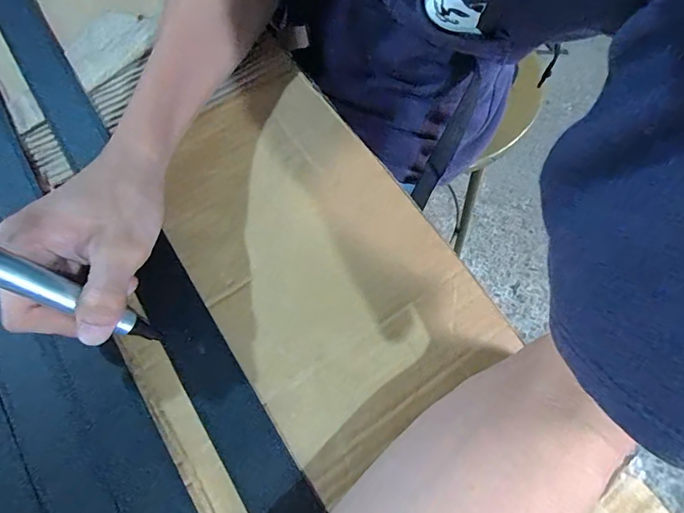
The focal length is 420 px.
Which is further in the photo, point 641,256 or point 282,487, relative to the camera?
point 282,487

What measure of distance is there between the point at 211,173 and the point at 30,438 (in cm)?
19.6

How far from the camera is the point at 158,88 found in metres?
0.26

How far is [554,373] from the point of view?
0.673ft

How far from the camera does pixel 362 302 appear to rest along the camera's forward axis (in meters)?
0.28

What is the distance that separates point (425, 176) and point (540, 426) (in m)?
0.29

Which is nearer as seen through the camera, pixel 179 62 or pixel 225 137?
pixel 179 62

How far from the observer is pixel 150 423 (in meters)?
0.24

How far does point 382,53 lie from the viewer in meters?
0.37

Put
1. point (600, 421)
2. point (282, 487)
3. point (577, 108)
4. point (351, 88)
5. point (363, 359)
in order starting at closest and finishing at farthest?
point (600, 421) < point (282, 487) < point (363, 359) < point (351, 88) < point (577, 108)

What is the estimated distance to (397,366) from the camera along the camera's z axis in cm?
26.0

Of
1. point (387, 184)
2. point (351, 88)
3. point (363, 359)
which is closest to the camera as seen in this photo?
point (363, 359)

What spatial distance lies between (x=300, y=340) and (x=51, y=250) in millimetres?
145

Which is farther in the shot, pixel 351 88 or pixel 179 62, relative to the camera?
pixel 351 88

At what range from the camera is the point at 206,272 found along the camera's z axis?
0.27 m

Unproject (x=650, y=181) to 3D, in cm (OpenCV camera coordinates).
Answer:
(9.8, -2.4, 14.1)

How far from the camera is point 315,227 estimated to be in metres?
0.29

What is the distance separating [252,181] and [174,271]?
0.08 metres

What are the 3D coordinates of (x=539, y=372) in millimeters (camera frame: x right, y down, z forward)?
(94, 56, 210)

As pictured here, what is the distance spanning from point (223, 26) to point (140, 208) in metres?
0.15

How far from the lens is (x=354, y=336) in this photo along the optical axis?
0.873 ft

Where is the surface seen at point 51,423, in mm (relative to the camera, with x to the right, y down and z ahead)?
(-168, 97, 236)

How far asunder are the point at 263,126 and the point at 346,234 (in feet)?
0.35
